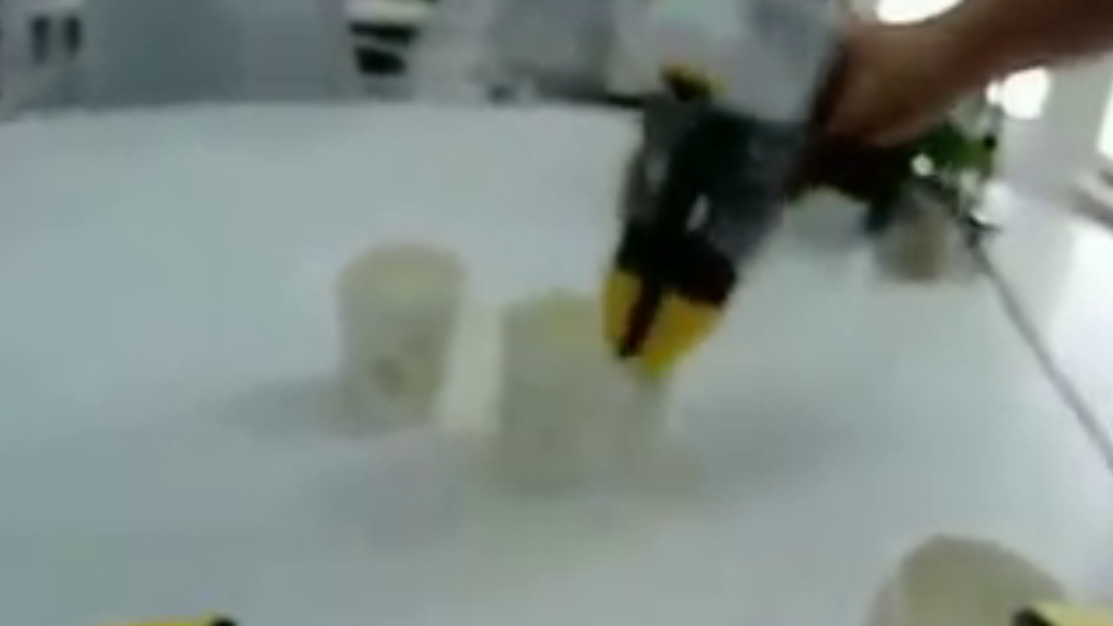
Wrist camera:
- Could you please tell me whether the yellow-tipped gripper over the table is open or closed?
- Nearly closed
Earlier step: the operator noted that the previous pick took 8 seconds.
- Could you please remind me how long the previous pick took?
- 8 seconds
- I'd like the distance from the camera to the white table @ (117, 498). Give it in cm. Format: JSON
- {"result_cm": 28}
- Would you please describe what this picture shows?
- A blurry view of a white table with several pale cups on it, while a hand holds a dark gripper with yellow tips over one of them.
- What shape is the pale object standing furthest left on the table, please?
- Roughly cylindrical
- For this image, determine the depth of the single cup @ (400, 326). Give it in cm. Format: JSON
- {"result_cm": 38}
